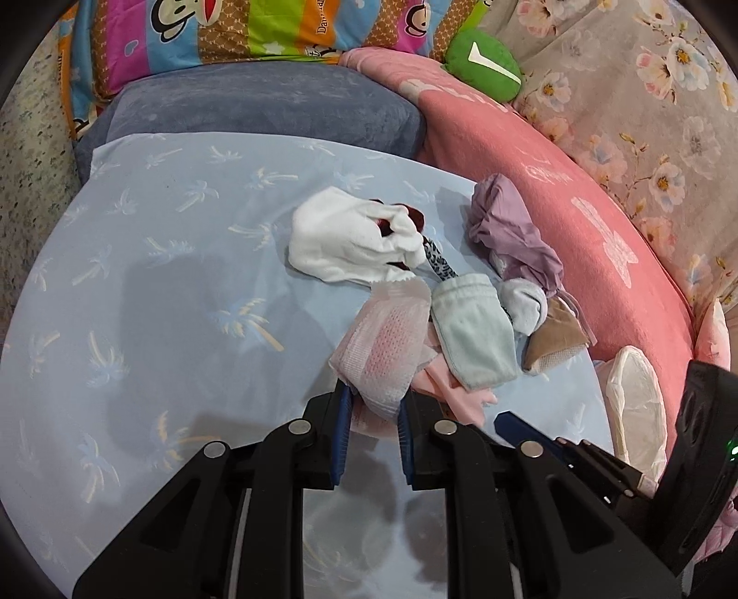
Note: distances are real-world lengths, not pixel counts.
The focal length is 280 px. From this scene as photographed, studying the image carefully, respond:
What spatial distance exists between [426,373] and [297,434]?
11.4 cm

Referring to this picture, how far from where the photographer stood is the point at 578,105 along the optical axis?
670 mm

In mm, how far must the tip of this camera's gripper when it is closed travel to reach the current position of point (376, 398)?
34

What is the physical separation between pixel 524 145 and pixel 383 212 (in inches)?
23.91

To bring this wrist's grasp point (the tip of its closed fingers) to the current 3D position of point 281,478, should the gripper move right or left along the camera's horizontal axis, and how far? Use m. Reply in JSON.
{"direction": "left", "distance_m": 0.022}

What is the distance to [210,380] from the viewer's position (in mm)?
154

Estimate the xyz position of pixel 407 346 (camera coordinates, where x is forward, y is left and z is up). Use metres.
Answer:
(0.097, -0.011, -0.016)

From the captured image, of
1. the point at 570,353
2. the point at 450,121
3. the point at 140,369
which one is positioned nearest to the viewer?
the point at 140,369

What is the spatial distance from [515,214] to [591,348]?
36.5 cm

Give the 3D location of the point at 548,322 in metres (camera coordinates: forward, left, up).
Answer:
(0.255, -0.180, -0.022)

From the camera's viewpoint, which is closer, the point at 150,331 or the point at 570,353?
the point at 150,331

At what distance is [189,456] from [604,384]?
44.5cm

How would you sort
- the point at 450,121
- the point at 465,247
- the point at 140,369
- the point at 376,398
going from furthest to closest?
the point at 450,121, the point at 465,247, the point at 140,369, the point at 376,398

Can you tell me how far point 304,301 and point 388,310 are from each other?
0.387 feet

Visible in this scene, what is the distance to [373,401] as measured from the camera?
3.84 inches

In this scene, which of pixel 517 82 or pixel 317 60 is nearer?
pixel 317 60

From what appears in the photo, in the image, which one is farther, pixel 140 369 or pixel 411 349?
pixel 140 369

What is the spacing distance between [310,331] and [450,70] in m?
1.205

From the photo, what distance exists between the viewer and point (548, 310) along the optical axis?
27.5cm

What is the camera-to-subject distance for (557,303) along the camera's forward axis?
28.3cm

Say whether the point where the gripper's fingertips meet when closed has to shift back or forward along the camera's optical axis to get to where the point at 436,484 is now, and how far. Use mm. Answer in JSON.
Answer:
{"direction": "back", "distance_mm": 66}

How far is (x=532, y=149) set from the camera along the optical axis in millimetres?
580

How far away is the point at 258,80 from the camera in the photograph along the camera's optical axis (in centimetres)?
45.4

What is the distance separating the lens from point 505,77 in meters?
0.793

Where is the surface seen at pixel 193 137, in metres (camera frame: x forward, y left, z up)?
(0.278, 0.248, 0.224)

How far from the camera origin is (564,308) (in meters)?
0.272

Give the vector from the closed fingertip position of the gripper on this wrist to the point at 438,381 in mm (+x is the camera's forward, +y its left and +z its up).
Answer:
(38, -40, -15)
